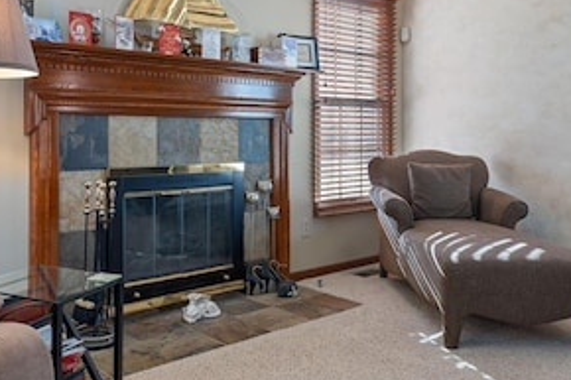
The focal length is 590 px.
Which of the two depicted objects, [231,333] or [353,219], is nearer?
[231,333]

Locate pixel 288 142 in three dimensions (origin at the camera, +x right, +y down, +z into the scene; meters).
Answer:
(0.00, -0.34, 4.21)

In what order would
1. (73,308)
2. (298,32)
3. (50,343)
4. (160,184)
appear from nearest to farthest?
(50,343) → (73,308) → (160,184) → (298,32)

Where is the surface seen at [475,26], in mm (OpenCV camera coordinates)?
(1441, -1280, 4702)

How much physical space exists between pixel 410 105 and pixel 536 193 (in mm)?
1250

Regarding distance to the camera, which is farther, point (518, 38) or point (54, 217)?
point (518, 38)

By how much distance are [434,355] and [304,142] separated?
1.89 metres

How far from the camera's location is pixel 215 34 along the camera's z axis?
359 centimetres

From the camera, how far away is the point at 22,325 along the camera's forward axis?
1.67 m

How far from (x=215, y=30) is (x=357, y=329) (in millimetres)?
1947

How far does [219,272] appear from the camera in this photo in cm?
385

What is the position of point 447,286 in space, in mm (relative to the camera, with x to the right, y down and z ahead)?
(783, 468, 3097)

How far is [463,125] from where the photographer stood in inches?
191

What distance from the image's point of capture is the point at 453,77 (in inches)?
191

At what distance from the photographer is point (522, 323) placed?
3112mm

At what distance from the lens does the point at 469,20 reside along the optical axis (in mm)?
4729

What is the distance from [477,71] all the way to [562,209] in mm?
1181

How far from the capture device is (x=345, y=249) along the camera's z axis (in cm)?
476

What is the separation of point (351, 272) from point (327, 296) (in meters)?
0.75

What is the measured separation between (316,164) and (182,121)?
128cm

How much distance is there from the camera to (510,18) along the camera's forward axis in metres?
4.51

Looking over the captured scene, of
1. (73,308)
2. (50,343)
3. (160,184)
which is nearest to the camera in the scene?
(50,343)

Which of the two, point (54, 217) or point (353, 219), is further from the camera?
point (353, 219)
